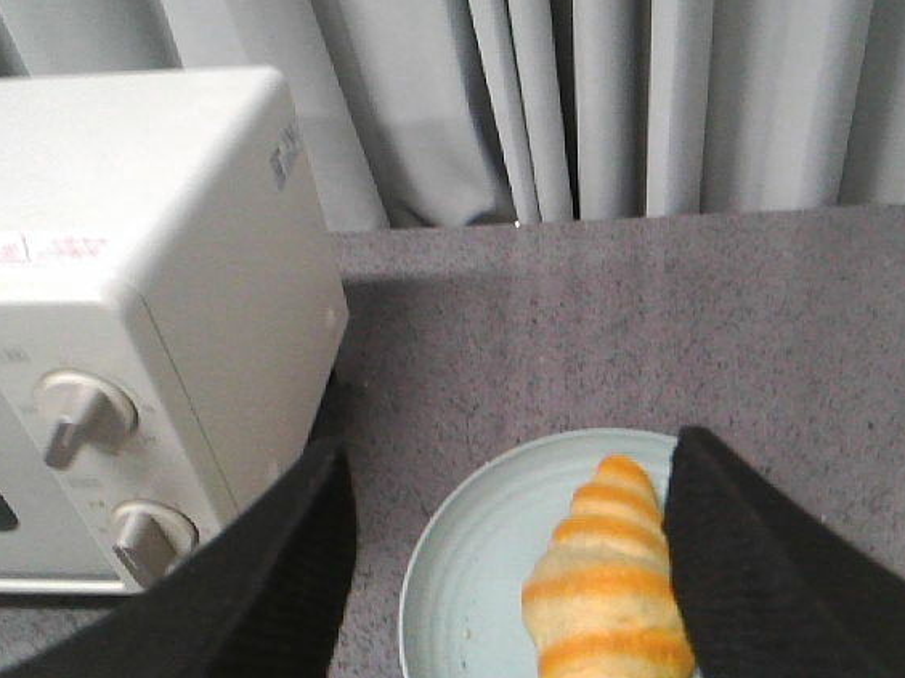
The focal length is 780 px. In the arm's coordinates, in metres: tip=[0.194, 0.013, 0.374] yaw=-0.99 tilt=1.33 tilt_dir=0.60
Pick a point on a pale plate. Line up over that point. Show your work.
Pale plate: pixel (477, 552)
Spot straight below the gripper: below the image
Offset right in the image ≈ -0.045 m
Offset up in the image ≈ 0.178 m
Image right, in the arm's axes = (cos(yaw), sin(yaw)) = (cos(-0.99), sin(-0.99)) = (0.549, -0.836)
Image up, in the arm's axes = (-sin(yaw), cos(yaw)) = (0.836, 0.549)
Move = offset right * image right + offset up * image up = -0.045 * (0.549, -0.836) + 0.178 * (0.836, 0.549) = (0.124, 0.135) m
Goal = tip + move = (0.194, 0.013) + (0.124, 0.135) = (0.318, 0.148) m
Distance to move = sqrt(0.124^2 + 0.135^2) = 0.183 m
Lined up to begin with (within 0.02 m)? 0.183 >= 0.02, so no
